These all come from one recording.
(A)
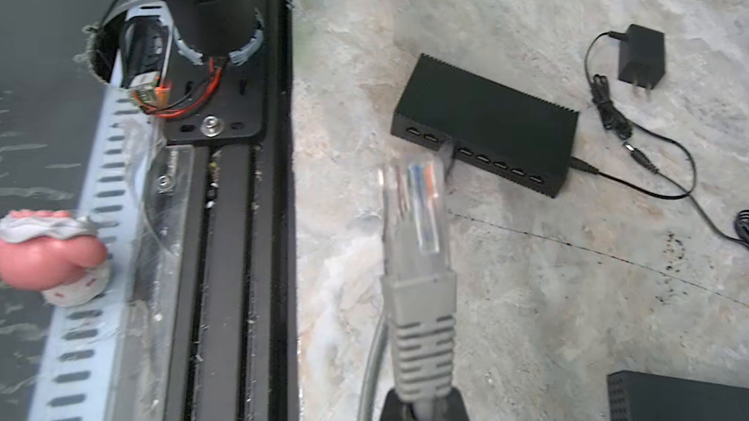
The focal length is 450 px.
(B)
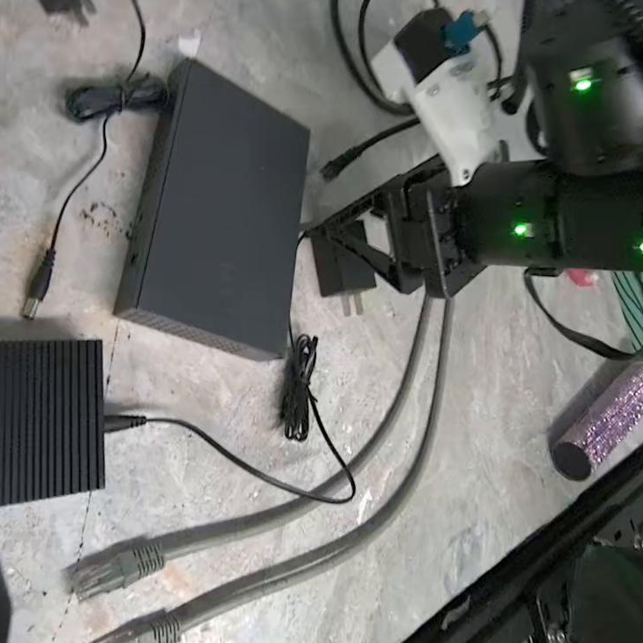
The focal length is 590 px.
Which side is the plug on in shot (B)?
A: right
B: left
B
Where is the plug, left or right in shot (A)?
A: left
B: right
B
